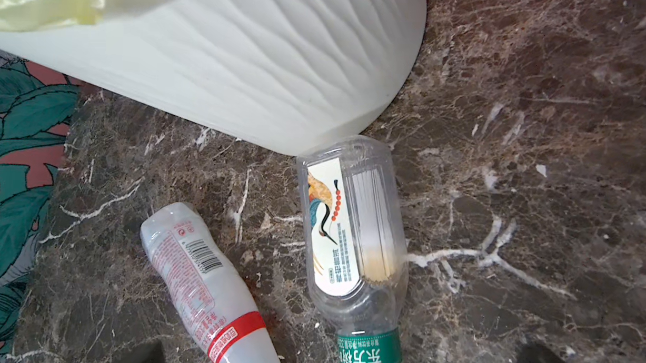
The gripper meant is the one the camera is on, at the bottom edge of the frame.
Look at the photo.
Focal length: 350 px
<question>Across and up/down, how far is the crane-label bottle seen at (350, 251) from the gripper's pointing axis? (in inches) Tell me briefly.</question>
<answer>You'd move 0.3 inches to the right and 2.1 inches down.</answer>
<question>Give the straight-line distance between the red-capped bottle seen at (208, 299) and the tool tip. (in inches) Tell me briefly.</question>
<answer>Estimated at 8.4 inches.</answer>
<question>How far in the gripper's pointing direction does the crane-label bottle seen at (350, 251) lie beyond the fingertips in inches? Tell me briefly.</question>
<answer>Something like 4.1 inches.</answer>
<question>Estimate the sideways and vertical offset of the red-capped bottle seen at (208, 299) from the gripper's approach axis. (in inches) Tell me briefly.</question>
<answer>You'd move 4.0 inches to the left and 5.0 inches down.</answer>
